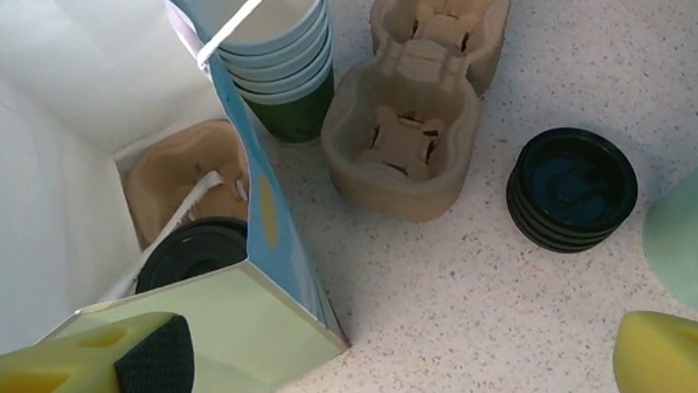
Give the horizontal offset in the image from the fingertips to the paper bag @ (34, 80). (in inches) 8.7 left
remaining gripper advance to the paper bag @ (34, 80) in inches? Leave out the unit. 9.4
How far is the pulp carrier @ (173, 177) laterally from where the fingertips are in inches? 7.3 left
